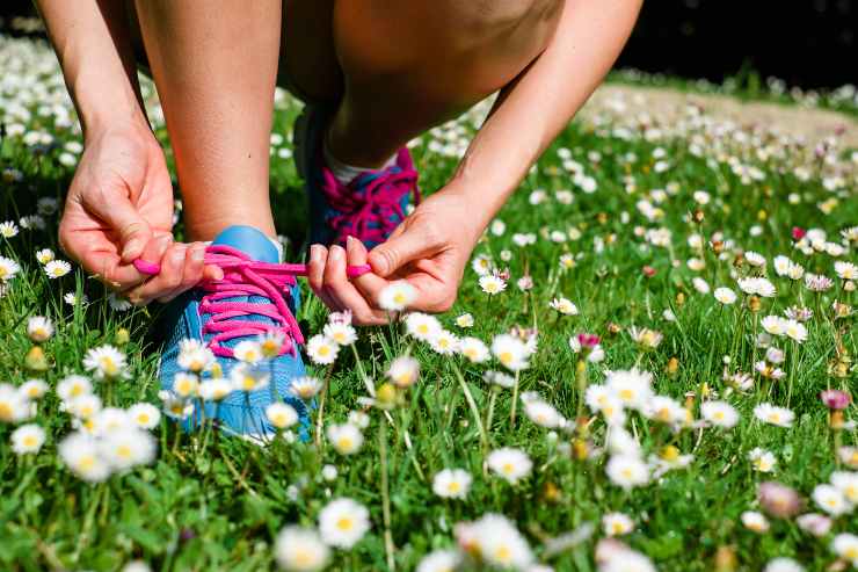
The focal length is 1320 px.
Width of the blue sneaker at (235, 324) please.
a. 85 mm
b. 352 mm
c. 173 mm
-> a
